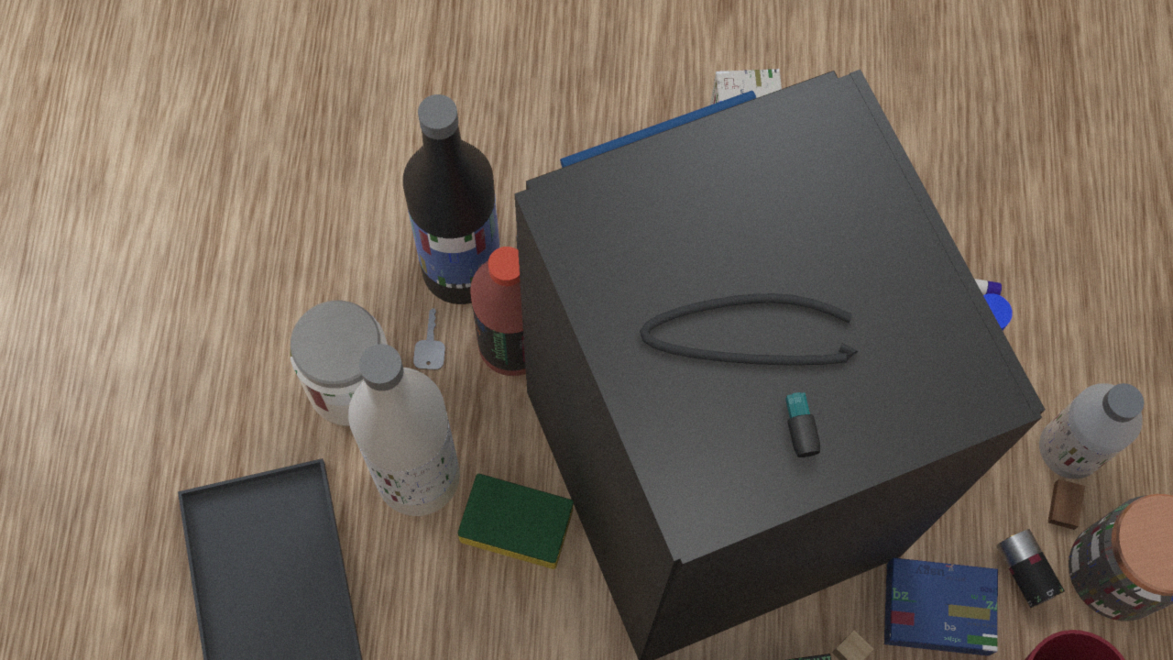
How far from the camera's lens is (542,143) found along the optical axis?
145.7 centimetres

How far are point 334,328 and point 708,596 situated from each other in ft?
1.35

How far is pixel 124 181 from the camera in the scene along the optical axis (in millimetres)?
1434

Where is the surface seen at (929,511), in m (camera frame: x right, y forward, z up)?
(0.259, 1.115, -0.137)

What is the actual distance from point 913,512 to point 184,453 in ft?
2.15

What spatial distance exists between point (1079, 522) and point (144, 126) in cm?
96.6

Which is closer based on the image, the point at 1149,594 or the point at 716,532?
the point at 716,532

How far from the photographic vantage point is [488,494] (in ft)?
4.26

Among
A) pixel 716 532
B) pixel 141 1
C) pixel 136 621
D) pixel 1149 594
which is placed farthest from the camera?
pixel 141 1

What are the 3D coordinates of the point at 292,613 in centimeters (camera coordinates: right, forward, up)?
(-25.6, 128.6, -24.7)

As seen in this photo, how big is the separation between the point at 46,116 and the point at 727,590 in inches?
33.27

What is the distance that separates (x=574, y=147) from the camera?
1.46 meters

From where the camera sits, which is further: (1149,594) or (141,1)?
(141,1)

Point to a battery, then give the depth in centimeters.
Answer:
(1030, 567), 128.2 centimeters

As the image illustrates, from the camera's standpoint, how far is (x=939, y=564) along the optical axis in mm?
1286

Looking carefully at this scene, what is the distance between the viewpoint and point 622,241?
3.168 feet

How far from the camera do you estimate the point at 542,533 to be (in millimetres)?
1286

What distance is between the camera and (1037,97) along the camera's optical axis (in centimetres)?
148.6
